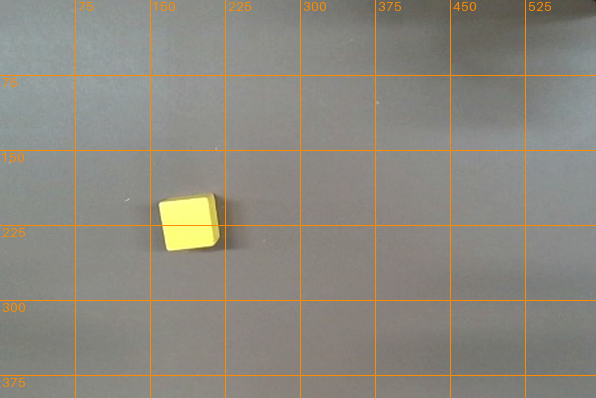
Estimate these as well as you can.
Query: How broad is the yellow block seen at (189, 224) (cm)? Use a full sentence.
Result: The true width of the yellow block seen at (189, 224) is 6 cm.
